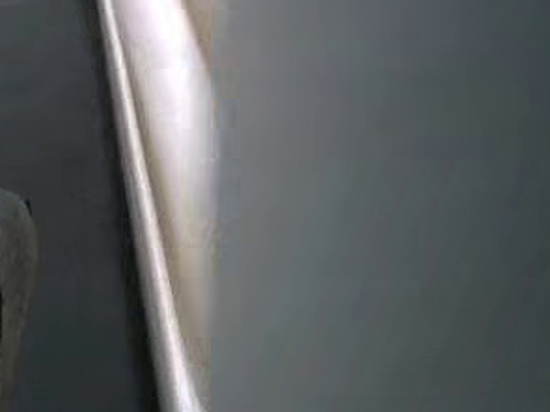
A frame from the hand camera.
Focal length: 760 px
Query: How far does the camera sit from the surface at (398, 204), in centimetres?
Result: 5.2 cm.
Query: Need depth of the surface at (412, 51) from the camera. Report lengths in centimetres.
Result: 5.0 cm.
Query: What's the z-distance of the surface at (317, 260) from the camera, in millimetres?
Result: 56 mm.
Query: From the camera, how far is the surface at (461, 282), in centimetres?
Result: 5.1 cm.
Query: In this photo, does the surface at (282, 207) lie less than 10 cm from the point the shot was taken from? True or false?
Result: True.
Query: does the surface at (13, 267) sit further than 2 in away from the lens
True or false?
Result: True.
